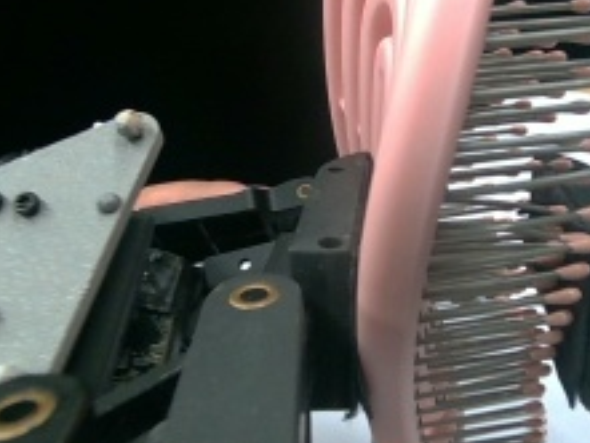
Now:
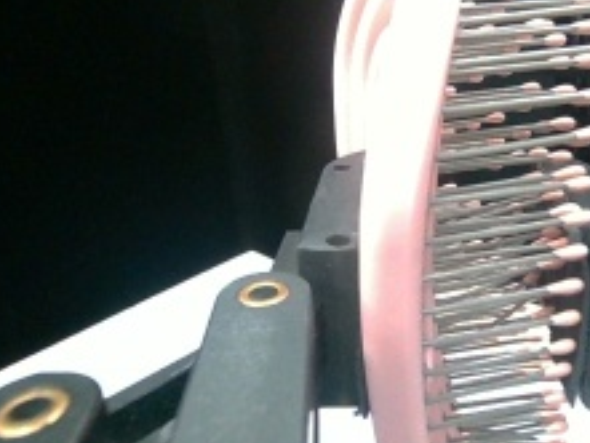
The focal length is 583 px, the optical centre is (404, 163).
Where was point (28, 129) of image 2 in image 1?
[303, 28]
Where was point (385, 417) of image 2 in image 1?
moved
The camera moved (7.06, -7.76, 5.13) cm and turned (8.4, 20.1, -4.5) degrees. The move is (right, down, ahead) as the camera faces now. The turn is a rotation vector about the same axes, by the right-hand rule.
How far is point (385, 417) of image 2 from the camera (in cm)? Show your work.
In image 1: it moved, so can't triangulate
Estimated depth: about 7.0 cm
